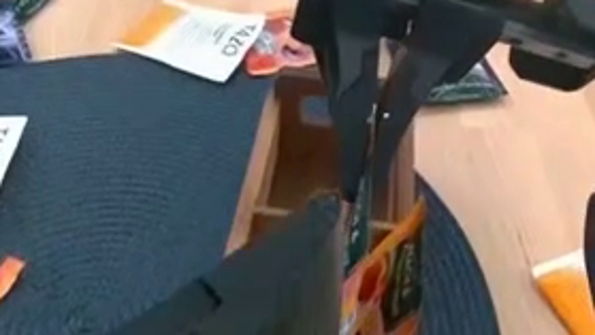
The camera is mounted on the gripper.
Between the surface at (75, 244) and the surface at (410, 331), the lens is nearest to the surface at (410, 331).
Between the surface at (26, 158) and the surface at (184, 5), the one that comes first in depth is the surface at (26, 158).
The photo places the surface at (542, 218) at a depth of thirty-eight centimetres.
Of the surface at (474, 222) and the surface at (126, 43), the one in front from the camera's view is the surface at (474, 222).
